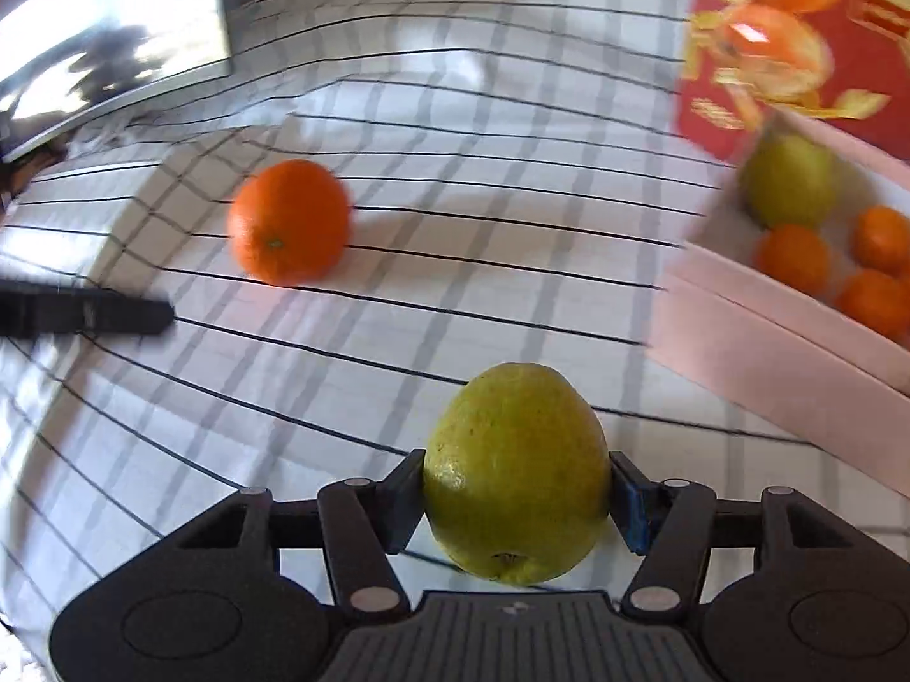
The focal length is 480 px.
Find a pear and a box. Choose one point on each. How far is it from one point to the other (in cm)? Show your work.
Pear: at (516, 470), depth: about 10.1 cm
Box: at (822, 384), depth: about 15.3 cm
Difference in the image plane: about 11.6 cm
Depth difference = 15.3 - 10.1 = 5.2 cm
Total distance = sqrt(difference in the image plane^2 + depth difference^2) = sqrt(11.6^2 + 5.2^2) = 12.7 cm
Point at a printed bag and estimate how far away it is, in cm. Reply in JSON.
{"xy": [847, 14], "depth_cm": 18.4}
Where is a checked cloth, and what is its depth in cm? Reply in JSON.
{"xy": [484, 186], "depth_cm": 30.4}
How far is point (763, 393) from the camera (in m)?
0.176
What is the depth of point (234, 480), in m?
0.175
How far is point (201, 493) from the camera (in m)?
0.170
